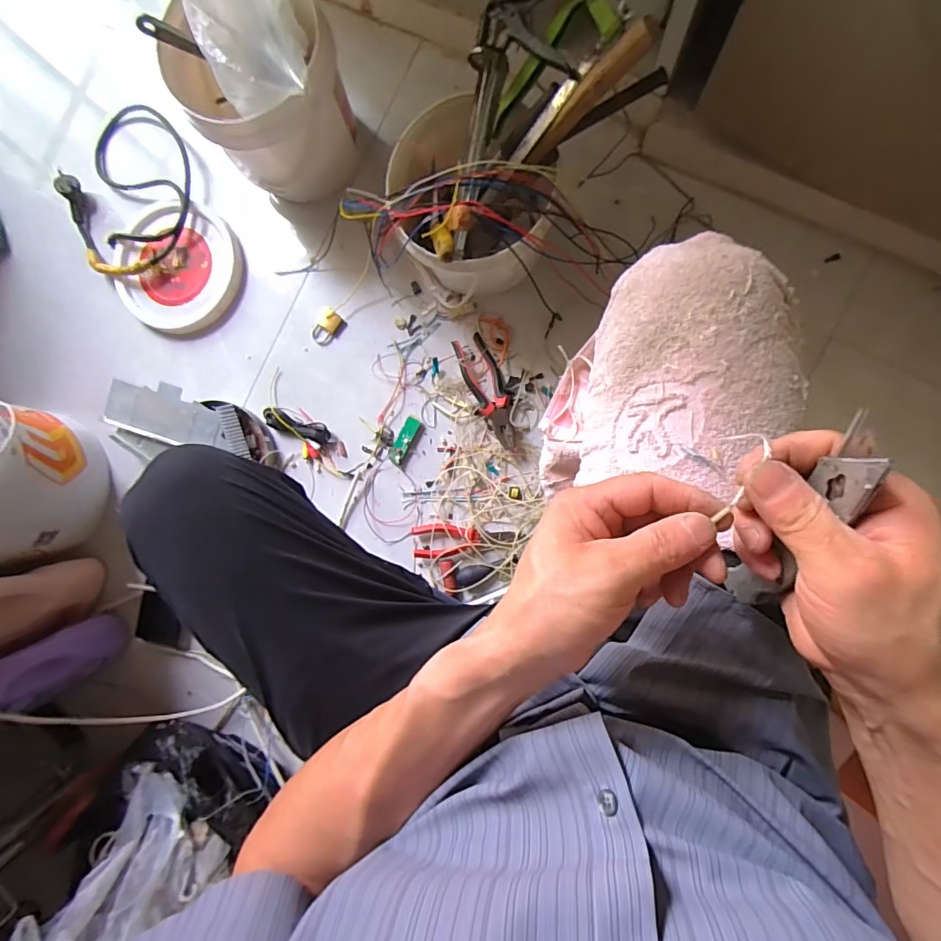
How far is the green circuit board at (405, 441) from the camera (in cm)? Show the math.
Opposite edges: (419, 419), (393, 464)
True size across the line of sight ≈ 8.7 cm
Size in pixels = √((419 − 393)² + (464 − 419)²) = 52 px
Focal length ≈ 480 px
Depth = focal length × true size ÷ size in pixels = 480 × 8.7 ÷ 52 = 80.3 cm
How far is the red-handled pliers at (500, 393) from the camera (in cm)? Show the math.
Opposite edges: (458, 341), (509, 450)
True size across the line of sight ≈ 19.5 cm
Size in pixels = √((509 − 458)² + (450 − 341)²) = 120 px
Depth = focal length × true size ÷ size in pixels = 480 × 19.5 ÷ 120 = 78.0 cm
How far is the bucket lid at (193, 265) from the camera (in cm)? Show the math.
Opposite edges: (112, 281), (245, 280)
True size across the line of sight ≈ 24.1 cm
Size in pixels = √((245 − 112)² + (281 − 280)²) = 133 px
Depth = focal length × true size ÷ size in pixels = 480 × 24.1 ÷ 133 = 87.0 cm
